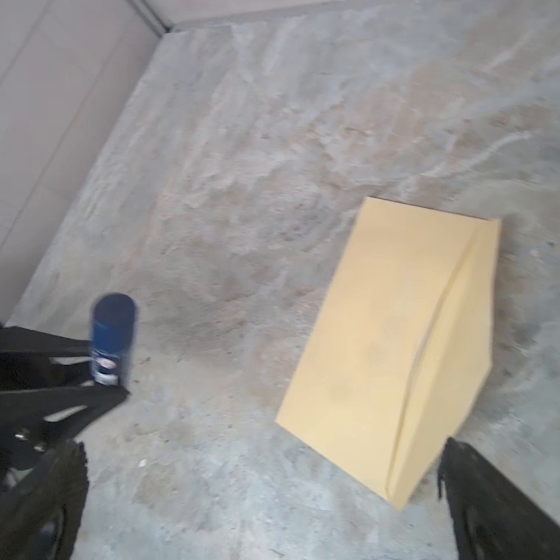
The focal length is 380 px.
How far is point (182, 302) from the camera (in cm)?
46.3
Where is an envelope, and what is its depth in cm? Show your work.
Location: (395, 364)
Edge pixels: (350, 474), (455, 214)
Size in the image = √((455 − 350)² + (474 − 214)²) = 280 px
True size ≈ 22.1 cm
Distance from the camera = focal length × true size / size in the image = 380 × 22.1 / 280 = 30.0 cm
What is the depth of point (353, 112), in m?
0.435
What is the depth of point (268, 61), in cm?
55.3
